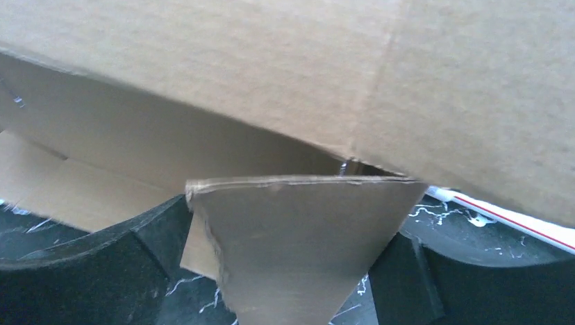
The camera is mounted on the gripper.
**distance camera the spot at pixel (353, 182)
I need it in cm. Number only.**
7.1

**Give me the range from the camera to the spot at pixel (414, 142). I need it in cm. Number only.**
6.5

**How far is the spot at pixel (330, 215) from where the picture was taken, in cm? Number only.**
8.2

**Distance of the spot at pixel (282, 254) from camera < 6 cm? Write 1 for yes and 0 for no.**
0

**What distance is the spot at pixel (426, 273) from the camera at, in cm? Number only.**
7.8

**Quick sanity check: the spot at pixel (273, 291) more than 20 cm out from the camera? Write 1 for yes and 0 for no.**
0

